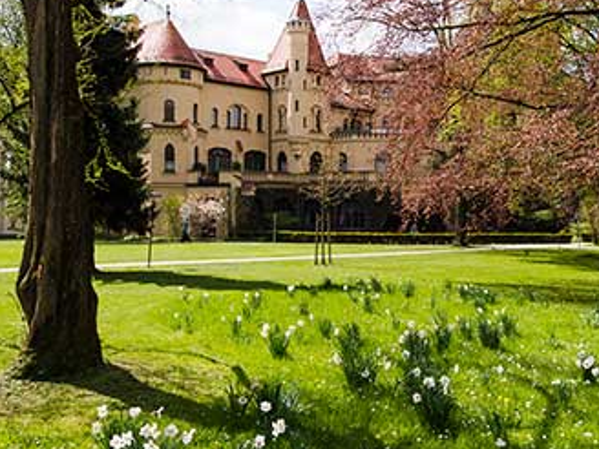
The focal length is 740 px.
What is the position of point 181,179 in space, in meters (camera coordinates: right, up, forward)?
(-8.18, 3.30, 55.04)

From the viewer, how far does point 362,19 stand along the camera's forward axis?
13.6 meters

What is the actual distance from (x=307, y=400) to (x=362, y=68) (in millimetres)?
11043

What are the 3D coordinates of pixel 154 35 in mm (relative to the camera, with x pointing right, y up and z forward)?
(-10850, 14517, 58184)

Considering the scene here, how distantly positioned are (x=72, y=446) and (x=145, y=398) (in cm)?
110

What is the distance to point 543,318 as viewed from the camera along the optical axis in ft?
28.6

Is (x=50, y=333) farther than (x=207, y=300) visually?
No

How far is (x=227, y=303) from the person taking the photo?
32.3ft

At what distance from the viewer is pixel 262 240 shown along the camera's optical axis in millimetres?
48292

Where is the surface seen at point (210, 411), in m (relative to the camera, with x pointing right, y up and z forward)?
(-0.56, -1.25, 5.25)

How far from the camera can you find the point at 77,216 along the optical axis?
6395 mm

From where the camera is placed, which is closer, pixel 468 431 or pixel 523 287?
pixel 468 431

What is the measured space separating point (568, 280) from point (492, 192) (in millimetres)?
2757

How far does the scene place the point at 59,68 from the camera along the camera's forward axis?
6261mm

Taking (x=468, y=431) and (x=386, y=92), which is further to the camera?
(x=386, y=92)

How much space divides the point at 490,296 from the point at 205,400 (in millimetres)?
5707

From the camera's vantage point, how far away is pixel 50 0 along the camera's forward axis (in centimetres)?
623

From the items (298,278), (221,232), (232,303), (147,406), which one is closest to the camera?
(147,406)

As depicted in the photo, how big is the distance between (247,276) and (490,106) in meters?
6.89

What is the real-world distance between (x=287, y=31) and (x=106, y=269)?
44457mm

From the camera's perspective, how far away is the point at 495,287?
13.5 metres

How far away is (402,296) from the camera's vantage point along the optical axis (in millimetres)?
10536

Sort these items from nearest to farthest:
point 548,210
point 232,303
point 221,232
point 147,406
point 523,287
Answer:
1. point 147,406
2. point 232,303
3. point 523,287
4. point 548,210
5. point 221,232
